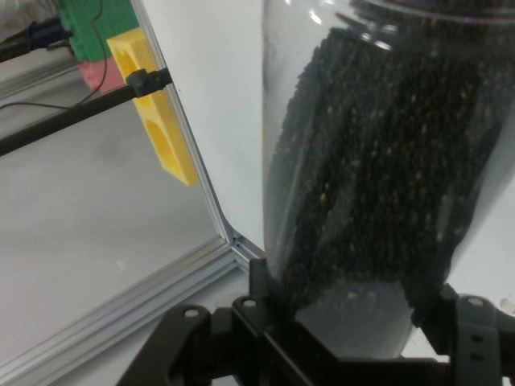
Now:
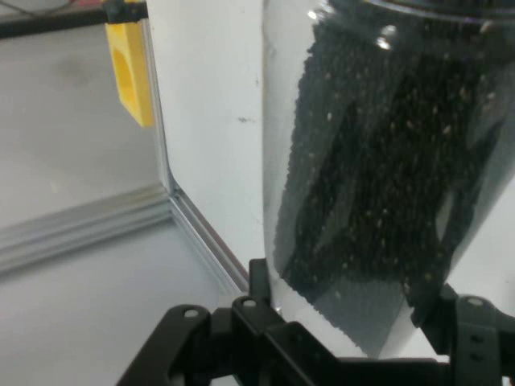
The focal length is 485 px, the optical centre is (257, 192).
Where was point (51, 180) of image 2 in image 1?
[116, 258]
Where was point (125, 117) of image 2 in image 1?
[171, 182]
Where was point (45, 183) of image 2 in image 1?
[111, 263]
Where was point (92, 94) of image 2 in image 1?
[135, 169]
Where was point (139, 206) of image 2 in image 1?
[203, 263]
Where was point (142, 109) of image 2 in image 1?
[185, 169]
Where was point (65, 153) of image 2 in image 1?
[123, 229]
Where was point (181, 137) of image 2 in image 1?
[228, 185]
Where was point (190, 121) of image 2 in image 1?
[233, 168]
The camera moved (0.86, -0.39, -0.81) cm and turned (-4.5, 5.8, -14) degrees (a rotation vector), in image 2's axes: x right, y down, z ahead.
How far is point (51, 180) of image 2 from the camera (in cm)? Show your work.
In image 1: (116, 258)
Lens distortion: small
With the camera's turn undone = (116, 258) rotated by (4.5, -5.8, 14) degrees = (55, 178)
Parallax in x = 55 - 51 = 4 px, too small to triangulate
Depth by eye ~ 106.1 cm
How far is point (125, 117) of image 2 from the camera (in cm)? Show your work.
In image 1: (171, 182)
Lens distortion: small
With the camera's turn undone = (171, 182) rotated by (4.5, -5.8, 14) degrees = (129, 116)
Parallax in x = 129 - 125 = 4 px, too small to triangulate
Depth by eye ~ 126.4 cm
